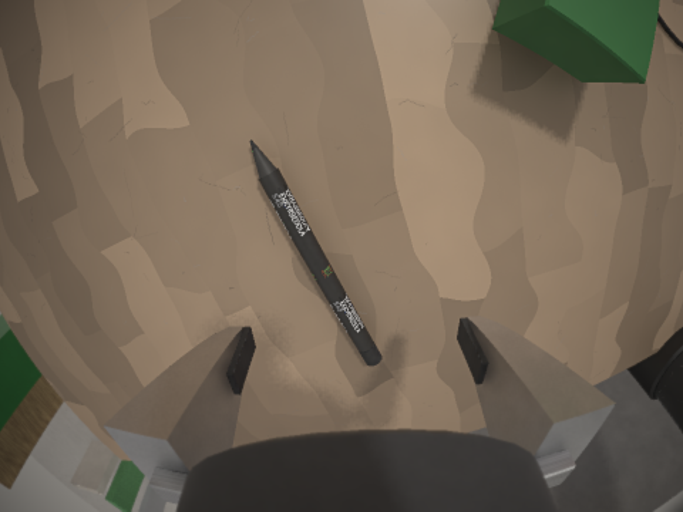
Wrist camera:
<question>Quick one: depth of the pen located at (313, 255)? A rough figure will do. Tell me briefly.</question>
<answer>15 centimetres from the camera.</answer>
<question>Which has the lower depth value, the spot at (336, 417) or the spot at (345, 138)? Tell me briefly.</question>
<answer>The spot at (345, 138).</answer>
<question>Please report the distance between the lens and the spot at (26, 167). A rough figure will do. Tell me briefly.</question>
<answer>Estimated at 14 centimetres.</answer>
